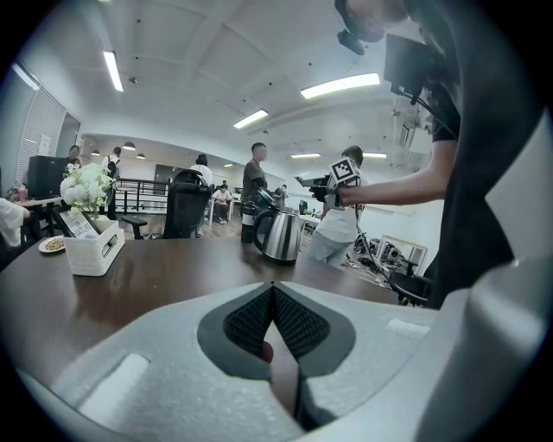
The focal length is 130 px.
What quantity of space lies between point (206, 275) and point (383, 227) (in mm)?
5216

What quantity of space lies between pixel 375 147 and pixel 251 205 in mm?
4834

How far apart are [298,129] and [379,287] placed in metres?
4.662

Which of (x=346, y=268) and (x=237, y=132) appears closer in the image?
(x=346, y=268)

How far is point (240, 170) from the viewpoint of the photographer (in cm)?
538.8

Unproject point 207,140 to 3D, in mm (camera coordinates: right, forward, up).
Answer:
(-2175, 3627, 2598)

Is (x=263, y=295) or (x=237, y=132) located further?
(x=237, y=132)

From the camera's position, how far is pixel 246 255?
52.3cm

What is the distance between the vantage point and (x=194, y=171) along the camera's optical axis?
86.2 cm

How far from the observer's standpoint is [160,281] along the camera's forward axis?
0.832 ft

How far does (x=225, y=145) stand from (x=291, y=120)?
240.0 cm

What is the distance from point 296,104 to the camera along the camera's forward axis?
263.2 cm

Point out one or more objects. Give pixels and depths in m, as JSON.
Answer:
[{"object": "kettle", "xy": [281, 235], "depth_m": 0.509}]

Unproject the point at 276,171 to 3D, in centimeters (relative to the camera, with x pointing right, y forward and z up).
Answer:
(8.2, 559.1, 213.6)

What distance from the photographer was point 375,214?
3911mm

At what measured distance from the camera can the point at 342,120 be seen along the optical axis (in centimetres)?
272.7

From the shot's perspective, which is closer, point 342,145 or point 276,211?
point 276,211

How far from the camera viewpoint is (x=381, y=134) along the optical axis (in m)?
2.590
